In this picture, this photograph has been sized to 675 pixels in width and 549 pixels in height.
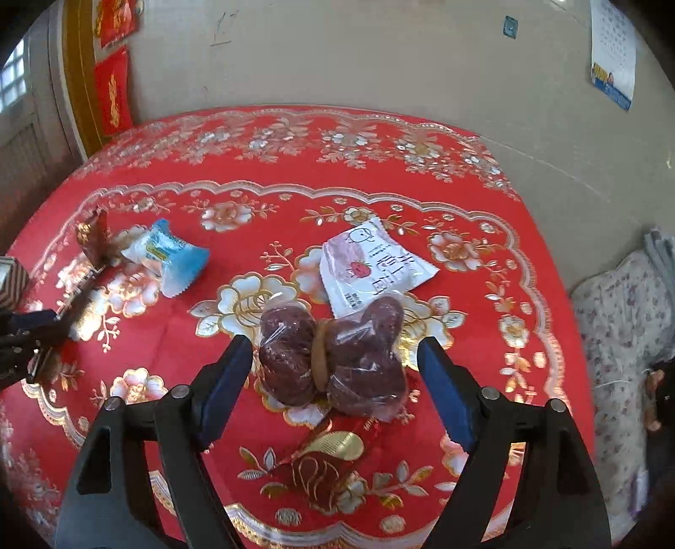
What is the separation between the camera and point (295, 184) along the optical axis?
0.244 meters

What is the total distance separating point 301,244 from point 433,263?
0.101 m

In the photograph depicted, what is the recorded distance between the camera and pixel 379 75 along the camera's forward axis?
0.375 m

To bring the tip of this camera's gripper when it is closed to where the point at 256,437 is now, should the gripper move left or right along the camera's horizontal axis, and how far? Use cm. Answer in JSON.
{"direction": "left", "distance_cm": 4.1}

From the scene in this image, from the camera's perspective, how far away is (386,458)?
106 millimetres

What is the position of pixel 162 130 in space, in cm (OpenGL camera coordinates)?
(-34.7, 29.4, -37.8)

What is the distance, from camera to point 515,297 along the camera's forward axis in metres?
0.169

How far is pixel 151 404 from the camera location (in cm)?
6.3

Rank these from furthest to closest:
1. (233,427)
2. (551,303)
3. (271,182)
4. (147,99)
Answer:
(147,99) → (271,182) → (551,303) → (233,427)

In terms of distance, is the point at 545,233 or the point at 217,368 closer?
the point at 217,368

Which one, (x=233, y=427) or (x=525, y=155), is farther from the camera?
(x=525, y=155)

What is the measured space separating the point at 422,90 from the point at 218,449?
0.570 metres

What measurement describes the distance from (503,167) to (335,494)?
2.016 feet

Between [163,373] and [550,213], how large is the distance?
0.787 m

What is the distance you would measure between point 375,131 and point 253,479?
0.420m

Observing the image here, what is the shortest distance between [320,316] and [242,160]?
225mm

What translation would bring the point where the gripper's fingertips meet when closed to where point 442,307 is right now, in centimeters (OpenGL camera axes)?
(7.1, 1.5, -3.4)

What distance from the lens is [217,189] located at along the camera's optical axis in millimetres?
237

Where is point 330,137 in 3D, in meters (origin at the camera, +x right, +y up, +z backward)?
(-0.006, 0.192, -0.324)

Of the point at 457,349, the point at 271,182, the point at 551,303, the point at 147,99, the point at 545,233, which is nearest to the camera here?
the point at 457,349

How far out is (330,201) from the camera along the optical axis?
0.227 m

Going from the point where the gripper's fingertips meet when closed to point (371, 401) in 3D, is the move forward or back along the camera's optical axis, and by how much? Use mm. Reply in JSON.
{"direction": "back", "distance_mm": 28}

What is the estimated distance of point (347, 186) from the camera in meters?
0.244

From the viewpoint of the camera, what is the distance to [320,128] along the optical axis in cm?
34.4

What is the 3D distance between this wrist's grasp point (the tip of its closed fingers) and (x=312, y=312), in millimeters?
35

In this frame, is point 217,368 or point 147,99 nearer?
point 217,368

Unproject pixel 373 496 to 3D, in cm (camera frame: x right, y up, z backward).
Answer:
(2.0, -10.9, -9.3)
